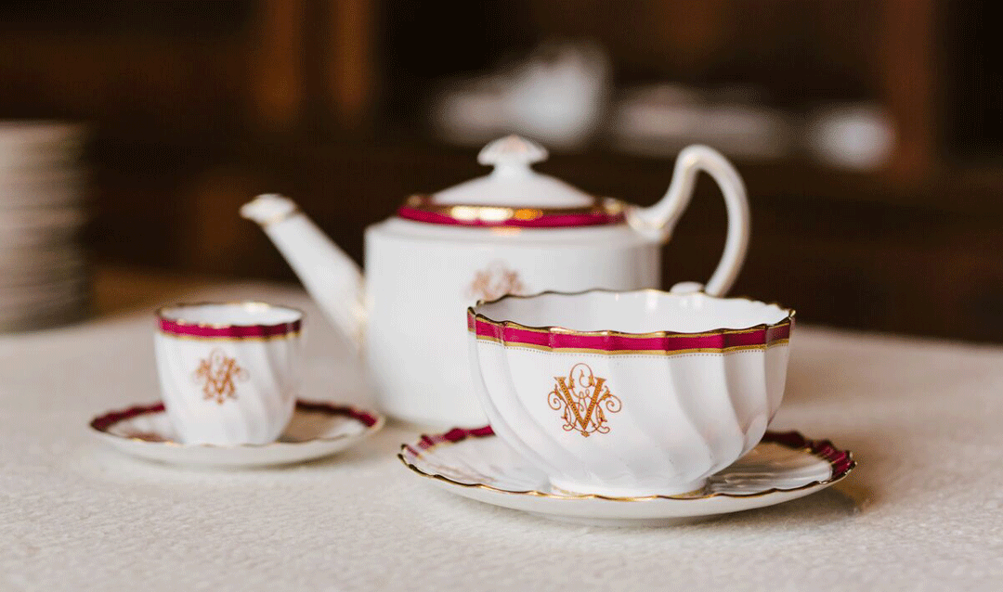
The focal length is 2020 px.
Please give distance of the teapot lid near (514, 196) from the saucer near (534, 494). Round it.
About 20 cm

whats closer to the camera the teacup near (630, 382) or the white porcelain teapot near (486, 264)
The teacup

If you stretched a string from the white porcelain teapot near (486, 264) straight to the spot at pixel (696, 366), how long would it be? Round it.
About 17 cm

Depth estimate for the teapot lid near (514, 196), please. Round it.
About 84 cm

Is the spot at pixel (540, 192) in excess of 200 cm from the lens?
No

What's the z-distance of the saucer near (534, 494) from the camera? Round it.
About 68 cm

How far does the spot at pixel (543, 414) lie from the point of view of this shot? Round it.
About 69 cm

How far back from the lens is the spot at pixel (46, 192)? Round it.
About 108 cm

